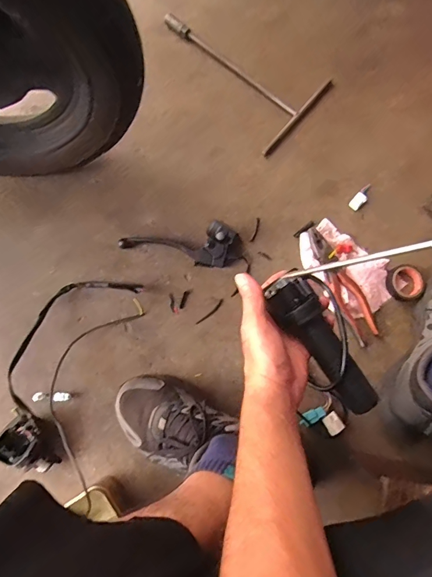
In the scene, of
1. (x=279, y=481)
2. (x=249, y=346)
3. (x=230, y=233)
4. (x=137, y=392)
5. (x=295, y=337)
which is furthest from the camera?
(x=230, y=233)

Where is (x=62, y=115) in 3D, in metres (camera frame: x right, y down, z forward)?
(-0.213, -0.241, 0.542)

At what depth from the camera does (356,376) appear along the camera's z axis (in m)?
0.423

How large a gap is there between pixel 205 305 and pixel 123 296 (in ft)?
0.413

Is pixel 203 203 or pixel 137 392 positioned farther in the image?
pixel 203 203

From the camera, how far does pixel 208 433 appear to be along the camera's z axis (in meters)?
0.454

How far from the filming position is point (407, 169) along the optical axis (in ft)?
2.247

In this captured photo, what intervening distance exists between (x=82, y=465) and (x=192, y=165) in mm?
498

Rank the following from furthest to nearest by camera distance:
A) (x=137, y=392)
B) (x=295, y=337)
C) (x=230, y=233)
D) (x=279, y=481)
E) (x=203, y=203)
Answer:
1. (x=203, y=203)
2. (x=230, y=233)
3. (x=137, y=392)
4. (x=295, y=337)
5. (x=279, y=481)

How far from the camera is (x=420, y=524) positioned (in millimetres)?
324

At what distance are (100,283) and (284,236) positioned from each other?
305 mm

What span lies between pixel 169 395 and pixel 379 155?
0.554m

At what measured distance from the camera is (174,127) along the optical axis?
682 millimetres

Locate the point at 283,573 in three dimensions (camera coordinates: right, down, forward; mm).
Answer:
(41, 173, 236)

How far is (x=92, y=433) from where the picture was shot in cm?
55.9

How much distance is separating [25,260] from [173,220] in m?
0.239

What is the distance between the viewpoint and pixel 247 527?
10.46 inches

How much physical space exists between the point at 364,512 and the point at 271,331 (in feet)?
1.088

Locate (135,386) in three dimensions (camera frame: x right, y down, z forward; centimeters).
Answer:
(-10.9, 13.2, 52.6)

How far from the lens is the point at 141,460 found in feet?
1.823

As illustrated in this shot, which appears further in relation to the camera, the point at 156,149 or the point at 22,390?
the point at 156,149

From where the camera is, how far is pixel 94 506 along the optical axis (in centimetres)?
53.9

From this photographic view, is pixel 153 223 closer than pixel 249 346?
No
